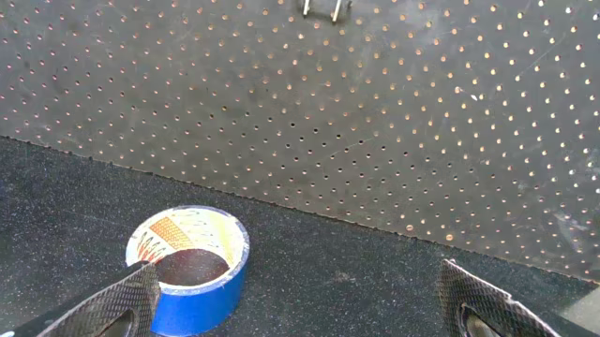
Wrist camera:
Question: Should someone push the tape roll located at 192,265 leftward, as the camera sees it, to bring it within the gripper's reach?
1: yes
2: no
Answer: 2

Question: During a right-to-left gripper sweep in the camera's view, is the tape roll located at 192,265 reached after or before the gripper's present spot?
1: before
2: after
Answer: 2

